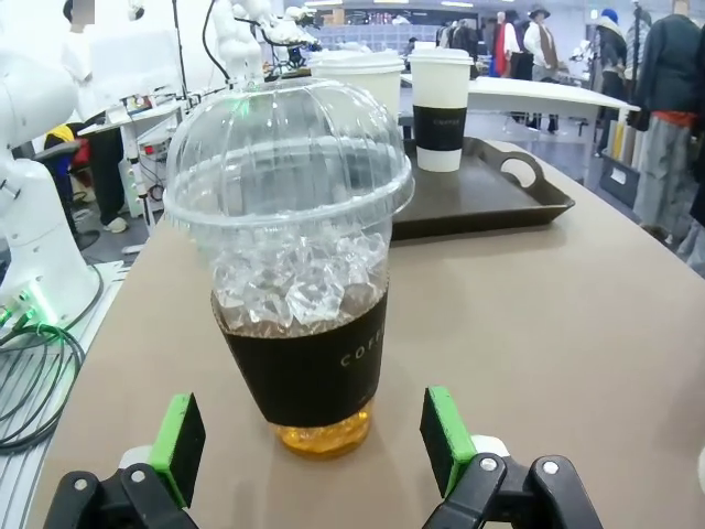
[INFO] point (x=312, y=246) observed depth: 12.1 centimeters
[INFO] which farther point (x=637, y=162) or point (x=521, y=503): point (x=637, y=162)
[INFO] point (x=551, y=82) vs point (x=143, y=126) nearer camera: point (x=143, y=126)
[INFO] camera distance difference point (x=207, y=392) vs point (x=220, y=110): 12.8 centimeters
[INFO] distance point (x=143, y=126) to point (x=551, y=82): 449.1 centimeters
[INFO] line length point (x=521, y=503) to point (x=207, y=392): 21.0 centimeters
